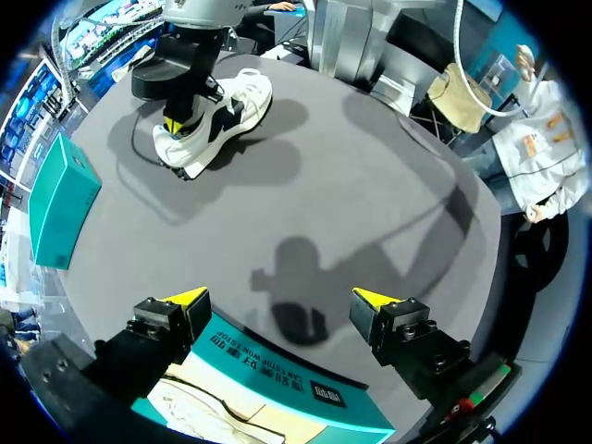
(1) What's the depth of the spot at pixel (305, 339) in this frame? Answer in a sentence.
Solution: The depth is 0.278 m.
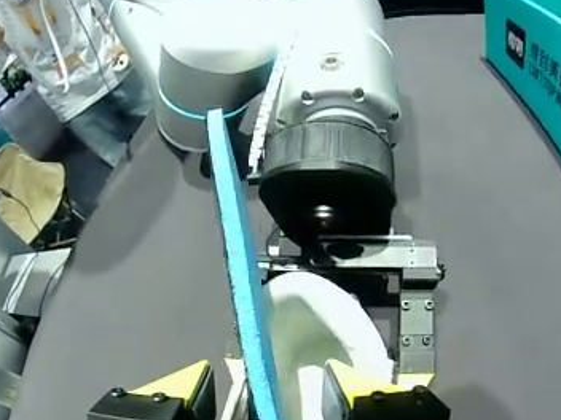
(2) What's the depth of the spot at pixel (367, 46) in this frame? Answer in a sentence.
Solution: The depth is 0.231 m.
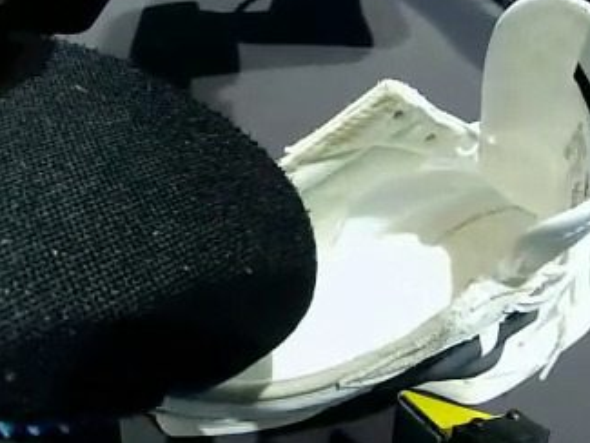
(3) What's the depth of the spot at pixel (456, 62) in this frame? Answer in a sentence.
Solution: The depth is 0.312 m.
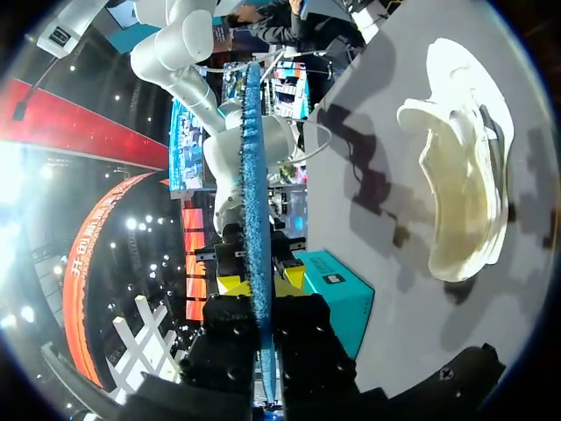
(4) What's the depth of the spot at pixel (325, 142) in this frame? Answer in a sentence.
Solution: The depth is 0.657 m.
